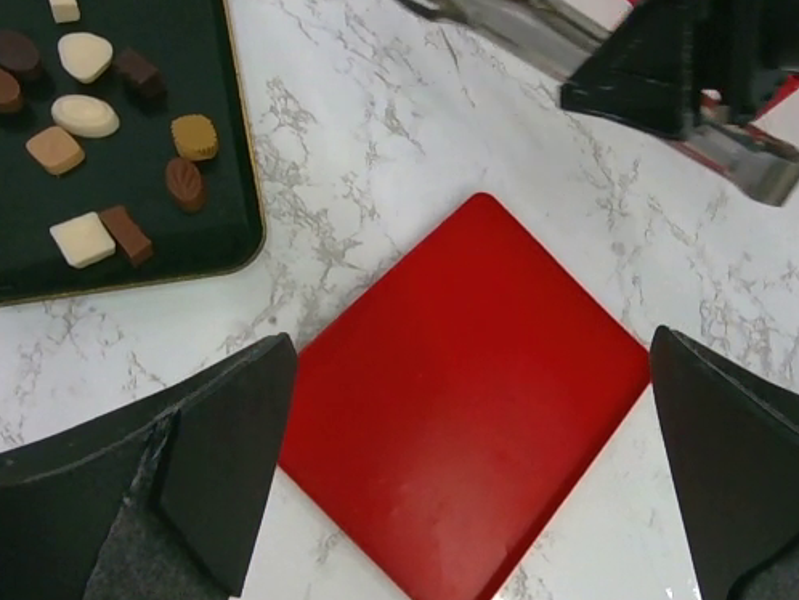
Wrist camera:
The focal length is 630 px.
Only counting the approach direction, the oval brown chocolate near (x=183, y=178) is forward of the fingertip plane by two hundred thirty millimetres.
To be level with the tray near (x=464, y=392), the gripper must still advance one hundred thirty-five millimetres.
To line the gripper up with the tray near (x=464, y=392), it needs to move six millimetres left.
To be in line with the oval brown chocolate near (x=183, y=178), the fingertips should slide one hundred ninety-two millimetres left.
